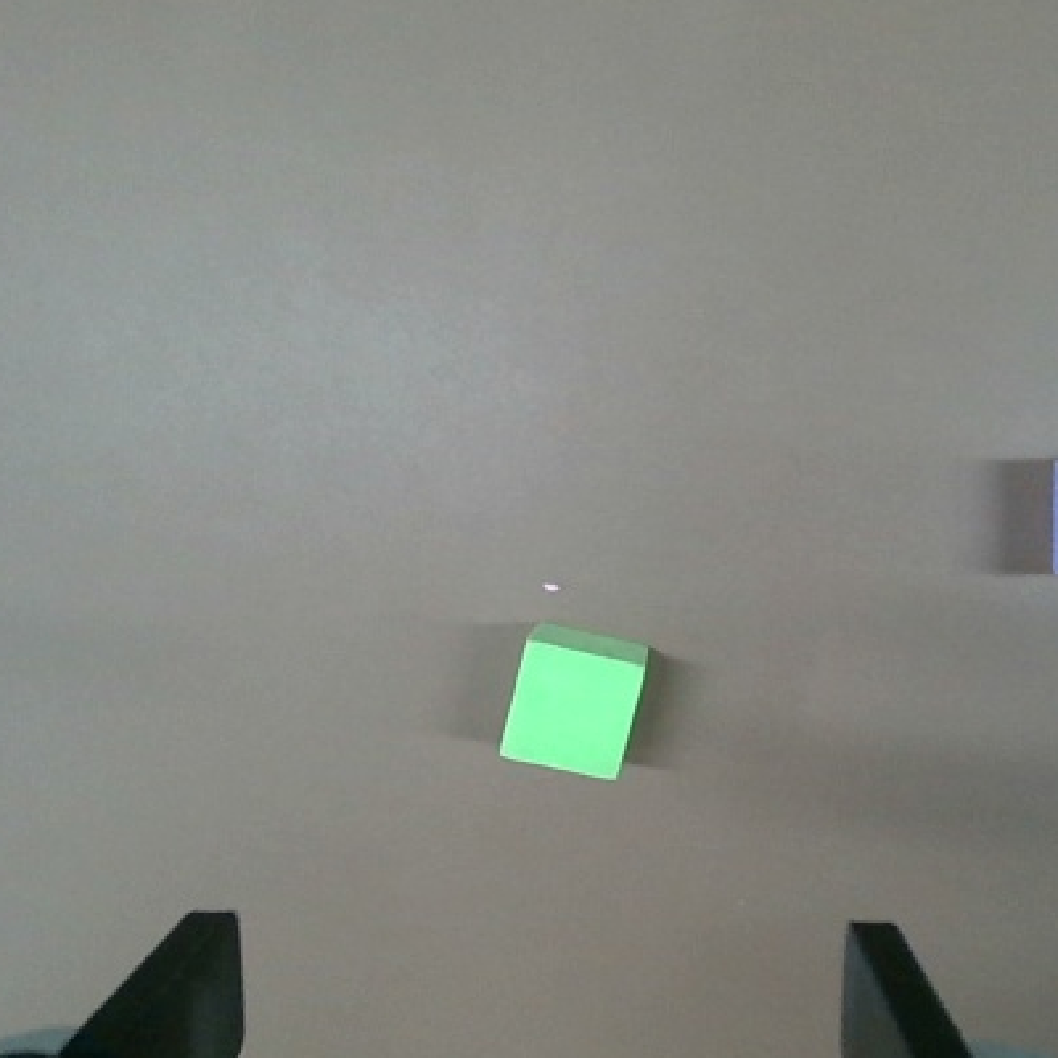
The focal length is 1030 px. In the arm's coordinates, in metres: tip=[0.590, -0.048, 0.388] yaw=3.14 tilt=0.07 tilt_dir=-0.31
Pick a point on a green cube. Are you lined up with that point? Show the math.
Green cube: pixel (580, 678)
Going straight down, the gripper lands at: (632, 665)
Offset right in the image ≈ -0.026 m
Offset up in the image ≈ -0.006 m
Image right, in the arm's axes = (cos(yaw), sin(yaw)) = (cos(3.14), sin(3.14)) = (-1.000, 0.002)
Image up, in the arm's axes = (-sin(yaw), cos(yaw)) = (-0.002, -1.000)
Move = offset right × image right + offset up × image up = -0.026 × (-1.000, 0.002) + (-0.006) × (-0.002, -1.000) = (0.026, 0.006) m
New position = tip + move = (0.590, -0.048) + (0.026, 0.006) = (0.616, -0.042) m
Length of the move = √(0.026² + 0.006²) = 0.027 m
Lined up (within 0.02 m)? 0.027 ≥ 0.02, so no
